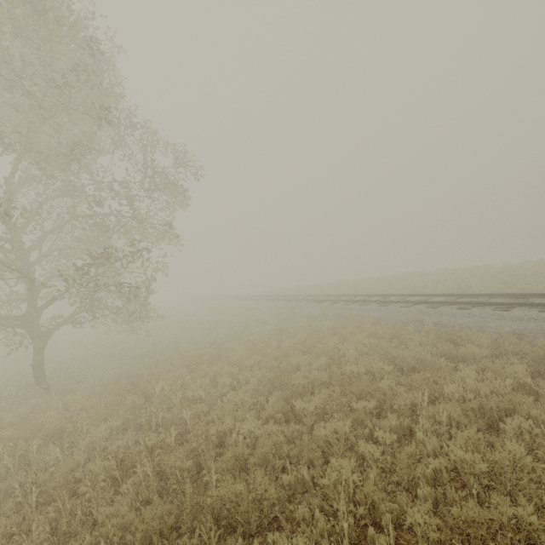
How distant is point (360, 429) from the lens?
516cm

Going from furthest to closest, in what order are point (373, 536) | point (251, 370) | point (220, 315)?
1. point (220, 315)
2. point (251, 370)
3. point (373, 536)

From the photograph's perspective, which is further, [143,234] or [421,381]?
[143,234]

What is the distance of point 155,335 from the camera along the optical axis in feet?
61.2

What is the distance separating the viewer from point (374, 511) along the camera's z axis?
12.2 ft

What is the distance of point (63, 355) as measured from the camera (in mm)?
17266

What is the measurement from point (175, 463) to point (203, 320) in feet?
57.0

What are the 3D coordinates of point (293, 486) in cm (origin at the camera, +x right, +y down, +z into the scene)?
(34, 351, 446)

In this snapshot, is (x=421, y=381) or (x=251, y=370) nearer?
(x=421, y=381)

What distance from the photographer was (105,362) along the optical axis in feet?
43.3

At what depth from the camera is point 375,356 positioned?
26.1 ft

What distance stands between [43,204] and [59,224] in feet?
3.21

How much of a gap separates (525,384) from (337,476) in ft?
16.0

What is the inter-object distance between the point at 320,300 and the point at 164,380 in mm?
11242

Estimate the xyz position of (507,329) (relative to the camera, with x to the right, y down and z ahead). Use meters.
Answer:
(7.20, 1.76, 8.34)

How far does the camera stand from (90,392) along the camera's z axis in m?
10.3

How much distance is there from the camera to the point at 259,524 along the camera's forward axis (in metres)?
3.88

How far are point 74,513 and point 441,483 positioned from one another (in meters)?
5.82

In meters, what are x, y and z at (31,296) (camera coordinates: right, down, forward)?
(-9.79, 0.99, 11.09)

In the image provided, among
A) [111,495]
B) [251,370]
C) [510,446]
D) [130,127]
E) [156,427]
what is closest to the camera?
[510,446]

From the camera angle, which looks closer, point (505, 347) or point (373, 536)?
point (373, 536)
